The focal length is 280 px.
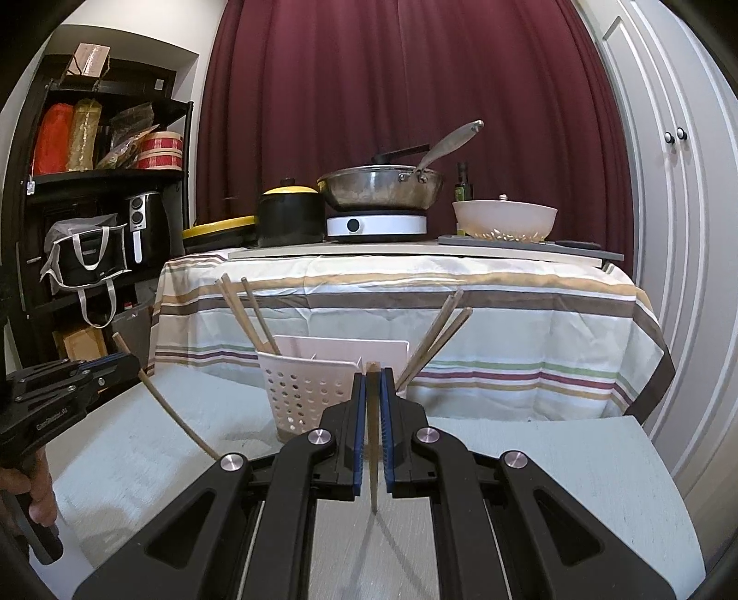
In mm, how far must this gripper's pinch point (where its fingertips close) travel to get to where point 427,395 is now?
417

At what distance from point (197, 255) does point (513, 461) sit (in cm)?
91.8

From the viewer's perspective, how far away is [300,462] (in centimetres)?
6.7

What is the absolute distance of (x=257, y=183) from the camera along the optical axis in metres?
1.08

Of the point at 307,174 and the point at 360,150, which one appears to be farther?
the point at 307,174

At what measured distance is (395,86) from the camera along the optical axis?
31.92 inches

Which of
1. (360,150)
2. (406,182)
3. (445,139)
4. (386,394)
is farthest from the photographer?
(360,150)

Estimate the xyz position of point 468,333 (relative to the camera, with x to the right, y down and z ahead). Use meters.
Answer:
(0.165, 0.037, 0.459)

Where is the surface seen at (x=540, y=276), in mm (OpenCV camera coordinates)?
(278, -57, 405)

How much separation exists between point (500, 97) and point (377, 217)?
0.73 m

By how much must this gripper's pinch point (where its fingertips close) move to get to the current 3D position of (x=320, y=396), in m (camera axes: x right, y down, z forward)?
(-0.062, 0.066, 0.196)

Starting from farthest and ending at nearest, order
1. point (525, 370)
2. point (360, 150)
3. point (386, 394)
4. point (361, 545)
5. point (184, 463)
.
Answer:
point (360, 150), point (525, 370), point (184, 463), point (361, 545), point (386, 394)

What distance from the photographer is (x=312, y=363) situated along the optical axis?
31.1 cm

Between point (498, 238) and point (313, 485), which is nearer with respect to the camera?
point (313, 485)

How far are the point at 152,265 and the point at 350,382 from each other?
1012 mm

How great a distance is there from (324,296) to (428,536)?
428 mm

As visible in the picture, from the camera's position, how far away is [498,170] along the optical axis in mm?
820

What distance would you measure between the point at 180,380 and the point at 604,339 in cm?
85.5

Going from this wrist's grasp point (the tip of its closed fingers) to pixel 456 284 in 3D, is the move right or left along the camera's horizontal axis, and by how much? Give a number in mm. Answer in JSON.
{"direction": "right", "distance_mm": 137}

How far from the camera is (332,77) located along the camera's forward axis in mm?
858

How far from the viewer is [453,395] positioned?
19.62 inches

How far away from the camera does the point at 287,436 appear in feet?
1.20

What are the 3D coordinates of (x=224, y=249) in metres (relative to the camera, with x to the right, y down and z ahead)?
(-0.456, -0.193, 0.778)

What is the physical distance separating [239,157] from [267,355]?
112.3cm

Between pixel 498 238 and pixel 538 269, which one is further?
pixel 498 238

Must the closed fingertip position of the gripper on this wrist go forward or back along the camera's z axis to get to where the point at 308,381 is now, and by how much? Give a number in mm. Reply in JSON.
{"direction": "forward", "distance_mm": 193}

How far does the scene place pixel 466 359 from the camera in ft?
1.56
